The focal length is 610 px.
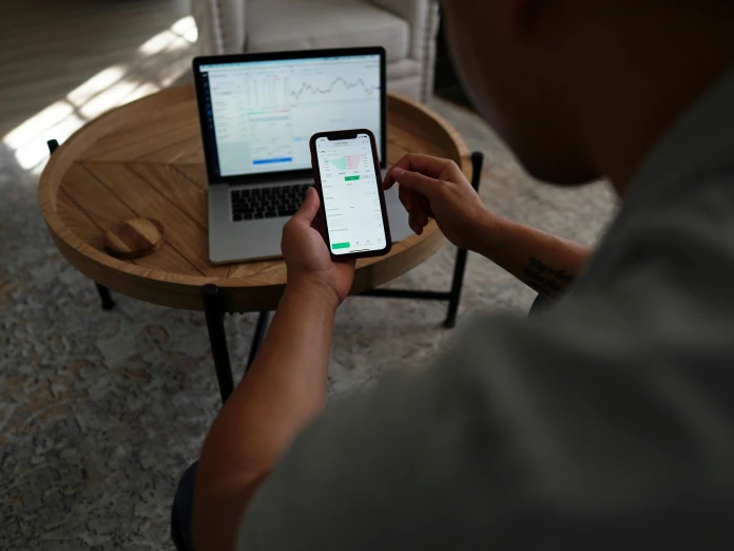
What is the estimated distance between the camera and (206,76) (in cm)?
117

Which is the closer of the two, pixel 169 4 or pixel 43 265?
pixel 43 265

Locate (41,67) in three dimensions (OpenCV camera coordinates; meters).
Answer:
(-1.62, -1.04, 2.98)

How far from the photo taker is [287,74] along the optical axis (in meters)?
1.20

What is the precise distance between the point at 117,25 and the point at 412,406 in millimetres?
3877

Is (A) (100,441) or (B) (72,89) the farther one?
(B) (72,89)

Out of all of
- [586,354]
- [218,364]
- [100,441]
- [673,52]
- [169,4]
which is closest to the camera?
[586,354]

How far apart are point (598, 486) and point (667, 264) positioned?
10 cm

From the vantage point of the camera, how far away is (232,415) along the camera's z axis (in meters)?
0.52

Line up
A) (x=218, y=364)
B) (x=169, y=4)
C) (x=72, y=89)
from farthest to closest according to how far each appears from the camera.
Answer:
(x=169, y=4)
(x=72, y=89)
(x=218, y=364)

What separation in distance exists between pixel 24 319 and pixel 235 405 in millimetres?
1318

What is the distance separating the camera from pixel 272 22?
7.10 ft

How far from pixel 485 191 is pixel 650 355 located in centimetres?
193

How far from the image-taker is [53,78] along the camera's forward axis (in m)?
2.87

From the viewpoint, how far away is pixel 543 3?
37cm

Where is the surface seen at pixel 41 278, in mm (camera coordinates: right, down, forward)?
(-929, 8, 1712)

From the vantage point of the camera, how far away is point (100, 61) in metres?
3.06

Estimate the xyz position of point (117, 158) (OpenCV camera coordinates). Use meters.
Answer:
(-0.58, -0.27, 1.39)

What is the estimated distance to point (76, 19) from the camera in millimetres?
3594

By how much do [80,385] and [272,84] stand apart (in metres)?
0.83

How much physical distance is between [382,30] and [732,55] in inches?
82.1

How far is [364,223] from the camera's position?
1008mm

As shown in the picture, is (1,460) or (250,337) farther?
(250,337)
